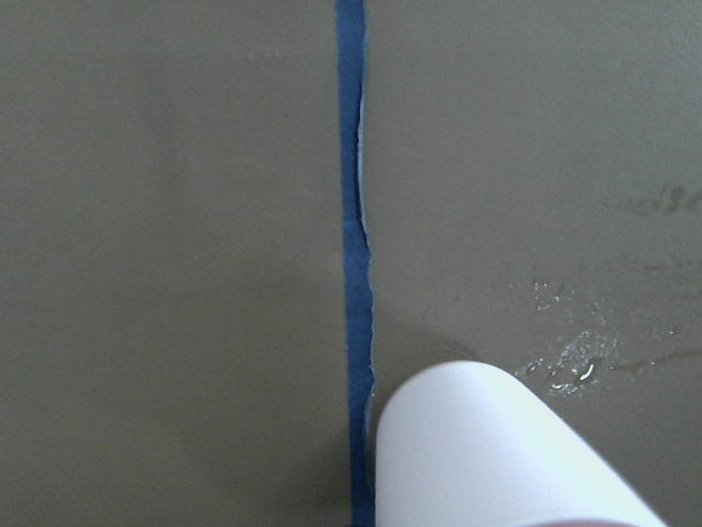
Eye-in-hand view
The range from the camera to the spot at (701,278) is 0.222 m.
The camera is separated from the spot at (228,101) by 0.183 m.
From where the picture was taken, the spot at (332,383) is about 0.203 m away.
